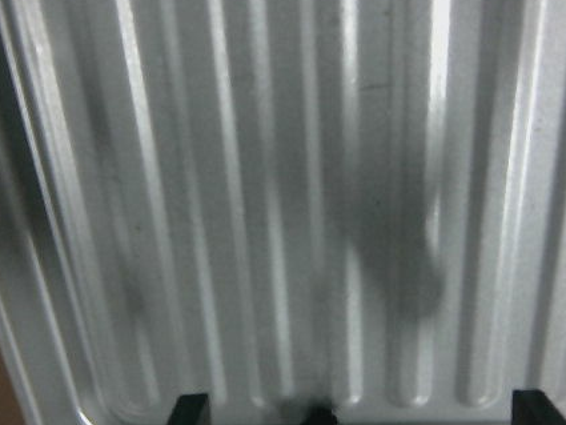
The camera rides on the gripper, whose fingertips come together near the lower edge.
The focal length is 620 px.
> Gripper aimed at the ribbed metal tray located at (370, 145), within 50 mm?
no
